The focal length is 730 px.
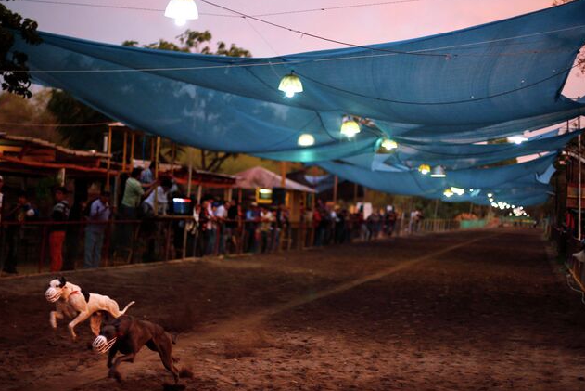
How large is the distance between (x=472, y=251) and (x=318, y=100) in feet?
67.0

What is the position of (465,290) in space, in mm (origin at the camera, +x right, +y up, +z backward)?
(3621, -1975, -15170)

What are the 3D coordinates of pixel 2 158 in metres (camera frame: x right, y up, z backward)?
(-5.91, 0.75, -14.99)

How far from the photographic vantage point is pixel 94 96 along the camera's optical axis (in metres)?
14.5

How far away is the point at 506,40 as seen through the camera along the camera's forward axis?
9872 millimetres

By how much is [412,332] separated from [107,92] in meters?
7.96

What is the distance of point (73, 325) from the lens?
6394 mm

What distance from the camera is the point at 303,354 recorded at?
7.72m

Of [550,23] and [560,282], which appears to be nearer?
[550,23]

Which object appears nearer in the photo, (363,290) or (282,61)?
(282,61)

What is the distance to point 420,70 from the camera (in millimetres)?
11240

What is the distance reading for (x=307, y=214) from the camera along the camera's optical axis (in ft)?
98.4

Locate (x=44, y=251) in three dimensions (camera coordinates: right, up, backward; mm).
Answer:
(-4609, -1033, -13626)

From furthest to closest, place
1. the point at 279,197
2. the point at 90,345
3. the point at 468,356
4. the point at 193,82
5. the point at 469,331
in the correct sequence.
1. the point at 279,197
2. the point at 193,82
3. the point at 469,331
4. the point at 468,356
5. the point at 90,345

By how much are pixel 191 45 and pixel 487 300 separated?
22.1 m

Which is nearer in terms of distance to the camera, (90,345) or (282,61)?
(90,345)

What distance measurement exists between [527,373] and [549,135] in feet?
56.9

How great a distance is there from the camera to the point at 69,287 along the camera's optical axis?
6.52 m

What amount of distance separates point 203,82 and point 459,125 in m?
5.18

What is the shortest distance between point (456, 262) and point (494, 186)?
28.8ft

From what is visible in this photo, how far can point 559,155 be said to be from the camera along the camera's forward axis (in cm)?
2333

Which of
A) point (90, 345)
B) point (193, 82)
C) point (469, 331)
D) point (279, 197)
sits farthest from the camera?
point (279, 197)

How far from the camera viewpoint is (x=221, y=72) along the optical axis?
12276 millimetres
